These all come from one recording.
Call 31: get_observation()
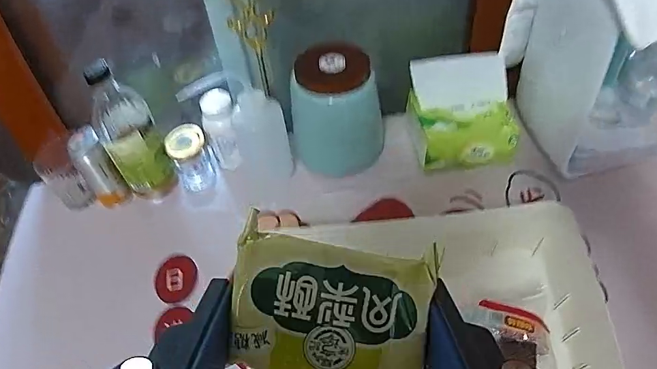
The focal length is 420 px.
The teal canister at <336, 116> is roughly ten centimetres across.
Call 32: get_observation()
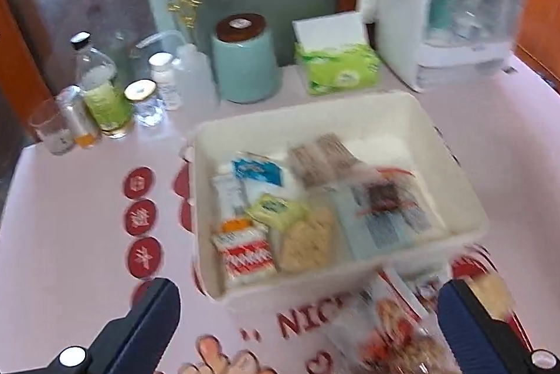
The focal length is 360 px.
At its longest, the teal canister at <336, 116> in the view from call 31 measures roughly sixteen centimetres.
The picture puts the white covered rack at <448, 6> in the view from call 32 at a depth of fifty centimetres.
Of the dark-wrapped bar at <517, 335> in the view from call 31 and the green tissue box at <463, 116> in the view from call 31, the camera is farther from the green tissue box.
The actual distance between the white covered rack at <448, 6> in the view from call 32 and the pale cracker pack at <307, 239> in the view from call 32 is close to forty-three centimetres.
